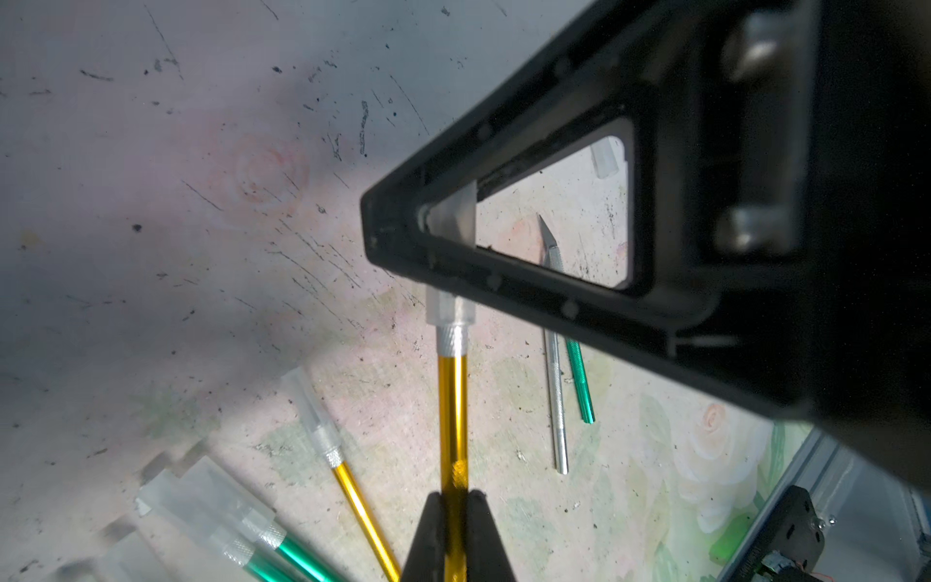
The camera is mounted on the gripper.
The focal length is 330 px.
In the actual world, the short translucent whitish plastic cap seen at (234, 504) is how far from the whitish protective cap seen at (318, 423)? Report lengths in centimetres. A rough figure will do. about 4 centimetres
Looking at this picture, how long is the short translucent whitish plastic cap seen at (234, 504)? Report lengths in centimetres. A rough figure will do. about 4 centimetres
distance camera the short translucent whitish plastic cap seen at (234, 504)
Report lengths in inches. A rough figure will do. about 5 inches
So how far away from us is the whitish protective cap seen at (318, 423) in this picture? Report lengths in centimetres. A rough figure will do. about 15 centimetres
